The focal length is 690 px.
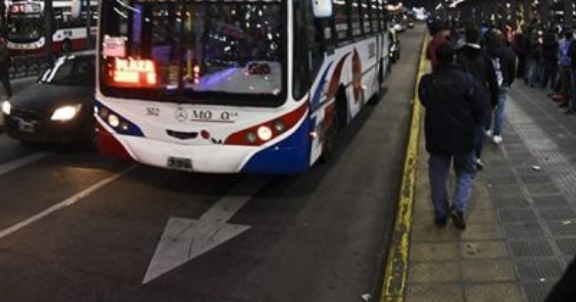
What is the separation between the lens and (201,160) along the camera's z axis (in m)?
8.34

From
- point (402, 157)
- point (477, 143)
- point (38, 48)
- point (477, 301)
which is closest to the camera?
point (477, 301)

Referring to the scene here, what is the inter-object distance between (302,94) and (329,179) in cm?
195

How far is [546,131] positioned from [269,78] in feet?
19.2

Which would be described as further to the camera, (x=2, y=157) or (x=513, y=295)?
(x=2, y=157)

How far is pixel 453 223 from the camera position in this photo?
715cm

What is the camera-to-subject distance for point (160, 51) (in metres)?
8.57

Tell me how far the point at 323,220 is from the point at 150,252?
2.00 metres

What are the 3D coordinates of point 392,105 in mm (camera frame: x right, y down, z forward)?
(2634, -1131, 17092)

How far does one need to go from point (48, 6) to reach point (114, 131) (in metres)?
13.0

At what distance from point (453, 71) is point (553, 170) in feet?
10.9

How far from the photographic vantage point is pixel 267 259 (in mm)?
6859

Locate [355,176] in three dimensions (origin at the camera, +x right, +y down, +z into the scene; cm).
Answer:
(99, 37, 1001)

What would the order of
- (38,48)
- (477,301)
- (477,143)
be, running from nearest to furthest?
1. (477,301)
2. (477,143)
3. (38,48)

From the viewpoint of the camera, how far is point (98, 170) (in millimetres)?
10510

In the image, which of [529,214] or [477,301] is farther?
[529,214]

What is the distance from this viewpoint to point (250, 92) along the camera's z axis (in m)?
8.20

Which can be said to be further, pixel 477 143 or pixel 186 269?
pixel 477 143

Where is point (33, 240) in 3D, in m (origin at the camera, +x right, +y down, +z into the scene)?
(-2.58, 0.92, 7.50)

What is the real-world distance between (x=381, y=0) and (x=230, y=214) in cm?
1177

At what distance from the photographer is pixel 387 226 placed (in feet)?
25.5

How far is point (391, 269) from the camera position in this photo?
6.03 meters

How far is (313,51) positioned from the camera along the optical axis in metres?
8.86
